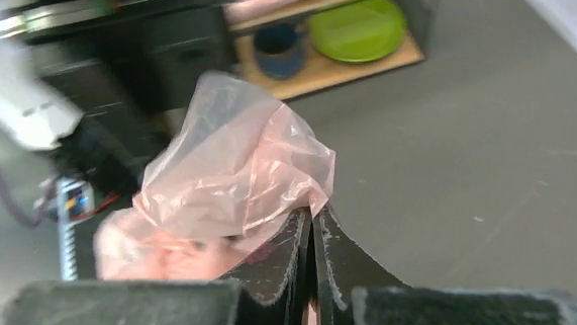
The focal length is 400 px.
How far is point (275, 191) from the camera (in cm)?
13.1
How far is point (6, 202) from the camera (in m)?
0.579
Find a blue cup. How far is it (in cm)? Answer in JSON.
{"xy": [278, 49], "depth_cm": 61.2}
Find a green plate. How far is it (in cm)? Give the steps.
Location: (359, 27)
Edge pixels: (314, 46), (406, 18)
Size in pixels = sqrt((406 - 314)^2 + (46 - 18)^2) = 96 px
Actual size: about 15.7 cm
Depth = focal length * actual size / size in pixels = 400 * 15.7 / 96 = 65.4 cm
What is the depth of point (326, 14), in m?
0.666
